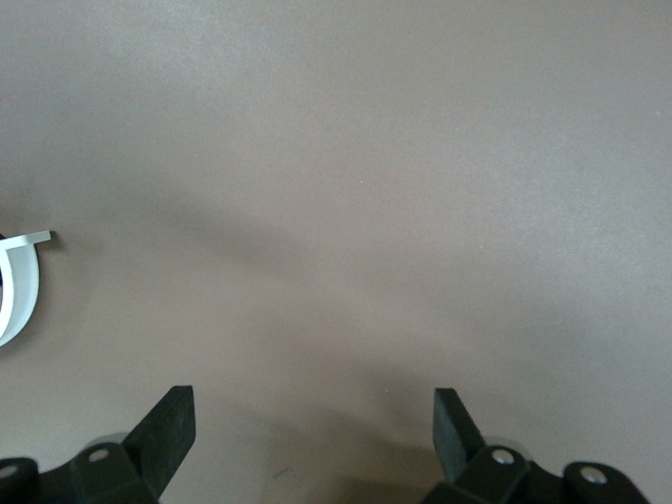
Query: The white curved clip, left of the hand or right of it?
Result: left
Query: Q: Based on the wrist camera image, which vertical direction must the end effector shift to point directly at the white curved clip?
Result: up
